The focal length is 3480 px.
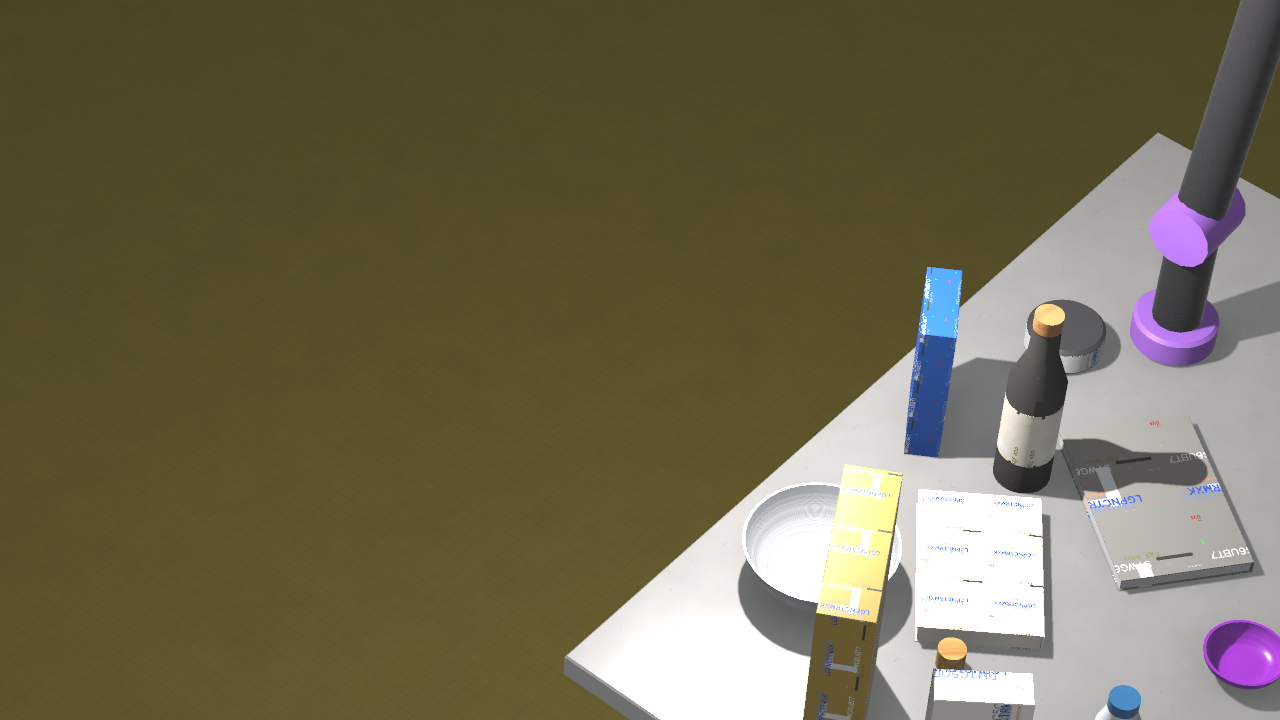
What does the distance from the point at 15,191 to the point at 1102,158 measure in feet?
5.20

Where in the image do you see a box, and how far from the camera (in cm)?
(852, 595), 311.0 cm

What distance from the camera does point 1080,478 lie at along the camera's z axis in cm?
358.0

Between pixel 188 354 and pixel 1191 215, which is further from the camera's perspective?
pixel 188 354

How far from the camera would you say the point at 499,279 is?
16.064ft

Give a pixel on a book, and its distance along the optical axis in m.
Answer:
(979, 570), 3.477 m

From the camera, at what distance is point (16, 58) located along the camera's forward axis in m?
5.18

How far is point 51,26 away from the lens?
5234 mm

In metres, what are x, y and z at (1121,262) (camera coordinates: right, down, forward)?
(0.531, -0.107, 3.831)

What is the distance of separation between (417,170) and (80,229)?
1.617ft

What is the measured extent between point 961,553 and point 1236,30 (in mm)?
586

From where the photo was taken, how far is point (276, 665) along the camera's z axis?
4.39 metres

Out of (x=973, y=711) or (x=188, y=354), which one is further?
(x=188, y=354)

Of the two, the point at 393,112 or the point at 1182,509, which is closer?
the point at 1182,509

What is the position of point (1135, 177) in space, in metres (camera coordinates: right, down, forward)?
(0.560, -0.206, 3.929)

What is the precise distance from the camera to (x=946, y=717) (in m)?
3.19

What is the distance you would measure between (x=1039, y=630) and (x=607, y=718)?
104.3 centimetres

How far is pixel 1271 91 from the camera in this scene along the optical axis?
5250 mm

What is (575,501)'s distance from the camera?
4.61 meters
